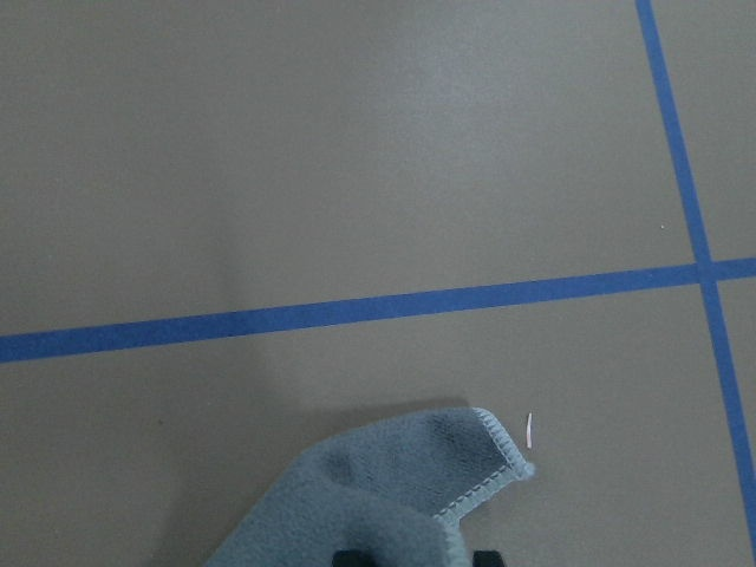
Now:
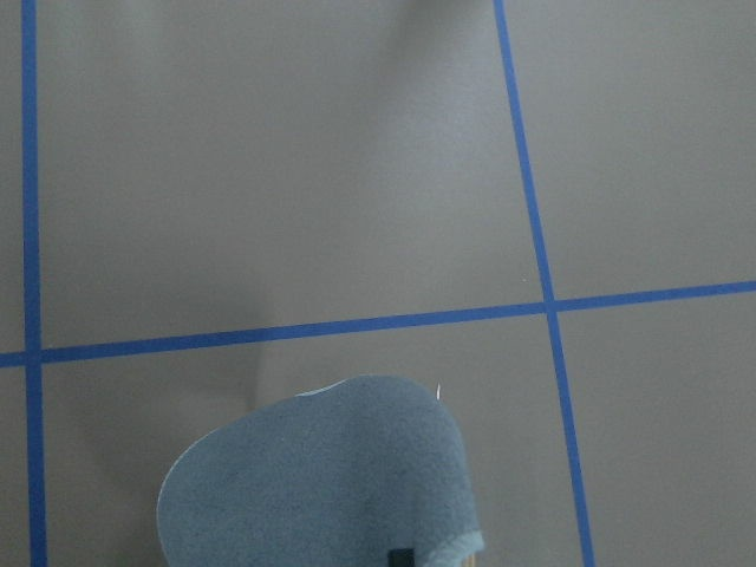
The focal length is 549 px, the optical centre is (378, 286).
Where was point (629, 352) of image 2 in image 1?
out of view
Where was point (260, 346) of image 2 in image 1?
[205, 349]
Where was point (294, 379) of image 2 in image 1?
[270, 409]
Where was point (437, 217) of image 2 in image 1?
[516, 121]
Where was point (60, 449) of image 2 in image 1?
out of view
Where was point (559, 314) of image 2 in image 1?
[720, 285]
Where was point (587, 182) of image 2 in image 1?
[750, 70]
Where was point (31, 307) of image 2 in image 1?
out of view
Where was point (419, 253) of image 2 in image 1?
[488, 180]
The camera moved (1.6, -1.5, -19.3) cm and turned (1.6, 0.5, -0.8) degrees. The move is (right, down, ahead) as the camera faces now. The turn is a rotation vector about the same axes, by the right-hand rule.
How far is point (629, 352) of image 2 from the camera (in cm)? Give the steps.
In image 1: out of view, so can't triangulate
Estimated depth ~ 48.5 cm
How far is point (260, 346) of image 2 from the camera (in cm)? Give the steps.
In image 1: (205, 349)
Lens distortion: small
Without the rotation = (205, 349) rotated by (-1.6, -0.5, 0.8) degrees = (198, 362)
Parallax in x = 198 - 260 = -62 px
Pixels from centre = 198 - 378 = -180 px
Depth = (focal length * move right - pixels from centre * move ahead) / parallax = (549 * 1.6 - (-180) * (-19.3)) / (-62) = (878.4 - 3474) / (-62) = -2595.6 / (-62) = 41.9 cm
